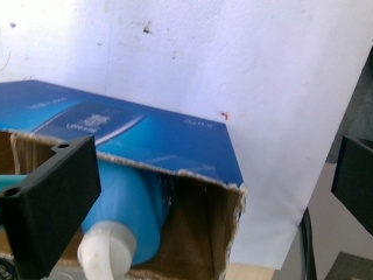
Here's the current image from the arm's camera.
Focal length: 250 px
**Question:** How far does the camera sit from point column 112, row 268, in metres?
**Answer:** About 0.143 metres from the camera.

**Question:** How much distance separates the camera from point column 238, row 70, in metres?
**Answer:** Approximately 0.299 metres.

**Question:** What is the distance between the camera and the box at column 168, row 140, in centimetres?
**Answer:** Looks like 21.5 centimetres.

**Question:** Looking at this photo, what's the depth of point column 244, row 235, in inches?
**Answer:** Looks like 14.4 inches.

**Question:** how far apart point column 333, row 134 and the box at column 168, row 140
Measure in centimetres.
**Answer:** Around 22.8 centimetres.

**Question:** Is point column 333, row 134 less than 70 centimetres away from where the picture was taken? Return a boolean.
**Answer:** True

